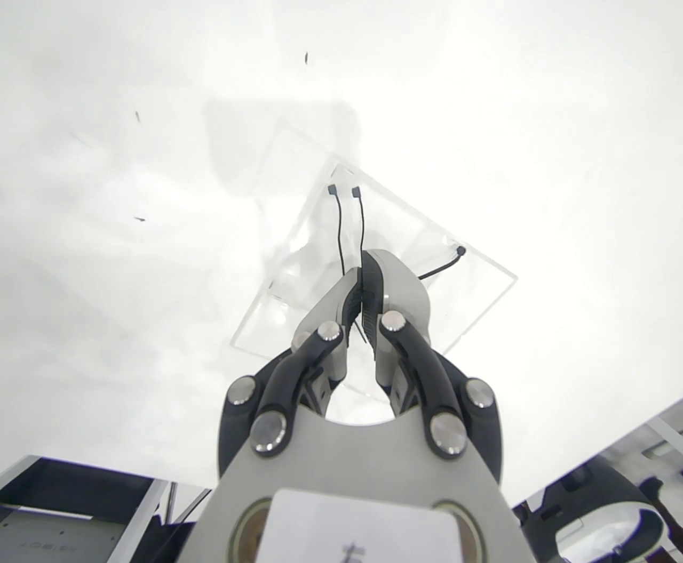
In camera coordinates, point x=630, y=391 has a depth of 21.2 cm.
The distance from the camera to point x=613, y=535 comes out to 120.7 cm.
The distance from the camera to point x=182, y=449 is 20.1 cm.
Comparing point x=383, y=136 with point x=528, y=258, the object at greater depth is point x=528, y=258.
Between point x=247, y=159 and point x=419, y=262, the one that comes first in depth is point x=247, y=159.
